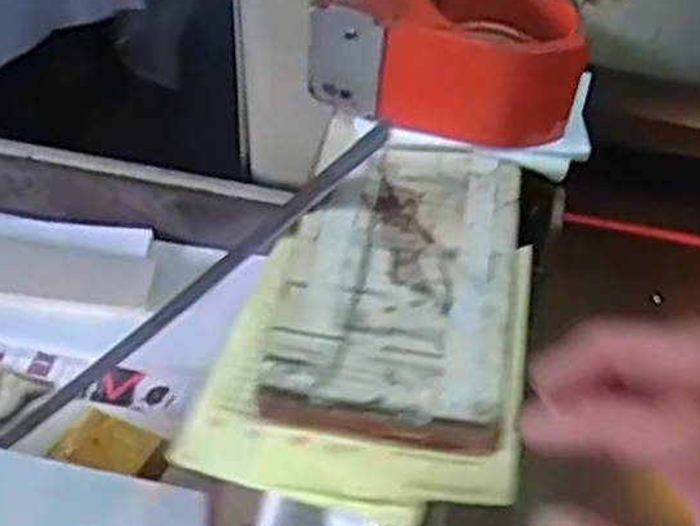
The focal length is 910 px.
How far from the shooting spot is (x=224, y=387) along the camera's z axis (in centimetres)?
39.4

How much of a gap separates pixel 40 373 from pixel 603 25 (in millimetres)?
501

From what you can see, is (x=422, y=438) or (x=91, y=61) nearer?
(x=422, y=438)

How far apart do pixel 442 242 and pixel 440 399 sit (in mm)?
93

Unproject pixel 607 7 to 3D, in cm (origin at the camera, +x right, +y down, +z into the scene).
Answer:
(17.0, -16.9, 59.7)

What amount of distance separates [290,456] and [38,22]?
75.4 cm

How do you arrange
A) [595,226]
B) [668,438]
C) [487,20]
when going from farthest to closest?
[595,226] > [487,20] > [668,438]

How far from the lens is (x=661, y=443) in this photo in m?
0.248

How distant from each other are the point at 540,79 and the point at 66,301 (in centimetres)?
47.1

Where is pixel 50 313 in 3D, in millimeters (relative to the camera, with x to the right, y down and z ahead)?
(-248, 42, 766)

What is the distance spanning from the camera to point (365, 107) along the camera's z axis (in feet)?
1.589

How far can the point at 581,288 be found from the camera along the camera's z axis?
826 mm

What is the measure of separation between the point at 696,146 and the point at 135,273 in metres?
0.511

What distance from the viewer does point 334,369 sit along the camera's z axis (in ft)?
1.255

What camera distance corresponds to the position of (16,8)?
3.180ft

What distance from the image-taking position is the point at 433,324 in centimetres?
40.6

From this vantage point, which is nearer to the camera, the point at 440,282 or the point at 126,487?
the point at 440,282

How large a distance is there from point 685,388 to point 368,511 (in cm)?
15.0

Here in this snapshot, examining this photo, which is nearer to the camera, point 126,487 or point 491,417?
point 491,417

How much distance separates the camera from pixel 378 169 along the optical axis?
47.2 cm

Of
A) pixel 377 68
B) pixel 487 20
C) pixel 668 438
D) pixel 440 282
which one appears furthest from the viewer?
pixel 487 20

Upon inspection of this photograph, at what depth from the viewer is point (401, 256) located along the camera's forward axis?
432mm

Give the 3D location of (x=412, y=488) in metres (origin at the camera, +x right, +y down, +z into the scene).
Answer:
(0.025, 0.092, 0.365)
